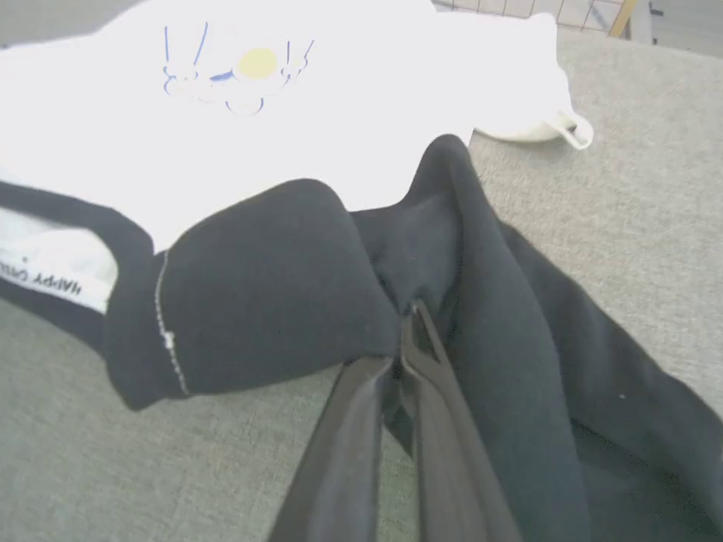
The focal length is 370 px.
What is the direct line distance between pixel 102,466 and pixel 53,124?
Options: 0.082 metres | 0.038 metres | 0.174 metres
0.174 metres
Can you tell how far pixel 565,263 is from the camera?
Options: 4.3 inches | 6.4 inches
6.4 inches
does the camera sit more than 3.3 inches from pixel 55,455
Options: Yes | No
Yes
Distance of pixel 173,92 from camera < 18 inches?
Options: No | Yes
Yes
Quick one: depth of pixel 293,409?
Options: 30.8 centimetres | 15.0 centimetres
15.0 centimetres
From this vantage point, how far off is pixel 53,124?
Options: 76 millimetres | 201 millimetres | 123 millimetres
201 millimetres
